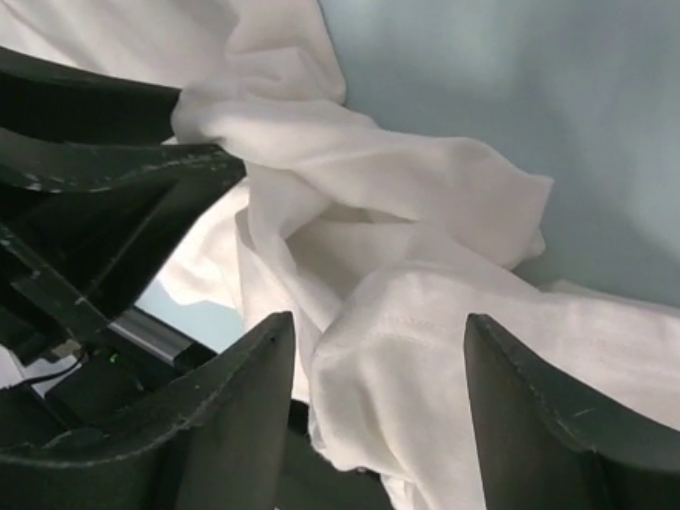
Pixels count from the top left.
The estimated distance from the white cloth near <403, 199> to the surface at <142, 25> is 0.16 meters.
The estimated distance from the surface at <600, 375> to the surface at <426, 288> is 0.07 meters.
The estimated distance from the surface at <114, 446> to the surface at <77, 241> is 0.13 meters.
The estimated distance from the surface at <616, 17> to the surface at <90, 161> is 0.15 meters.
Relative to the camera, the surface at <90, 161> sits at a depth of 0.18 meters.
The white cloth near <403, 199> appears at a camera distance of 0.19 meters.
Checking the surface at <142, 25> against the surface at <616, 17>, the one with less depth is the surface at <616, 17>.
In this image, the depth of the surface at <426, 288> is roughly 0.17 meters.
